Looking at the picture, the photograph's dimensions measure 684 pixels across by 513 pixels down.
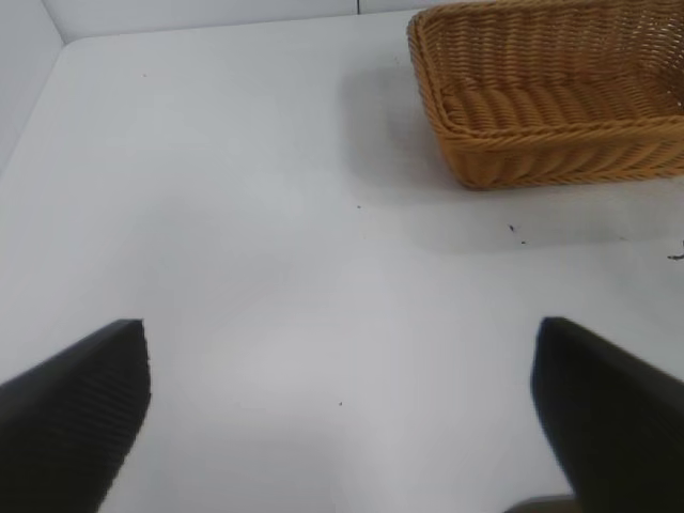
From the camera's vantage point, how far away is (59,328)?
37.6 cm

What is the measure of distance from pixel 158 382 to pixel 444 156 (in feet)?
0.849

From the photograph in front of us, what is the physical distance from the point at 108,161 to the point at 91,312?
6.07 inches

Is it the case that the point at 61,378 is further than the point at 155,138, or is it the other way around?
the point at 155,138

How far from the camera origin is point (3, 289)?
39.7 centimetres

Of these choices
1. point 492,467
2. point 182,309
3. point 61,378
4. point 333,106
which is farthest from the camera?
point 333,106

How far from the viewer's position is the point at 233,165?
472mm

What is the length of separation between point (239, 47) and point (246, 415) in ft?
1.310

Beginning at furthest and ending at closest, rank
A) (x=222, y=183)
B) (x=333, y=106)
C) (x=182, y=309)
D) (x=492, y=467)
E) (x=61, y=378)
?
(x=333, y=106)
(x=222, y=183)
(x=182, y=309)
(x=492, y=467)
(x=61, y=378)

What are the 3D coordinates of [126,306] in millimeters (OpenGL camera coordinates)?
(-155, -45, -387)

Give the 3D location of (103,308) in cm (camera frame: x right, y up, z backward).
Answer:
(-17.0, -4.6, -38.5)

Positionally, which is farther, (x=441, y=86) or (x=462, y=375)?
(x=441, y=86)

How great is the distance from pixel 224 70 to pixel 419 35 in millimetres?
211

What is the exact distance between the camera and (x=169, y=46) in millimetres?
588

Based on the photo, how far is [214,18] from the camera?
1.991 feet

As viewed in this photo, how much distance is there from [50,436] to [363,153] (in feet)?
1.345

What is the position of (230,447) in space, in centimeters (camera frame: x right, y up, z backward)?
(-7.0, -12.0, -32.6)

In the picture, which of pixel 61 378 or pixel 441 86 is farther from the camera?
pixel 441 86

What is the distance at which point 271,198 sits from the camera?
44.7 centimetres

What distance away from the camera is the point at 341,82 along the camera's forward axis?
21.32 inches

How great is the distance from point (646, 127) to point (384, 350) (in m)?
0.228

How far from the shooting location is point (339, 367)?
1.164 ft

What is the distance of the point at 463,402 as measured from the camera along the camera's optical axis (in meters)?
0.341
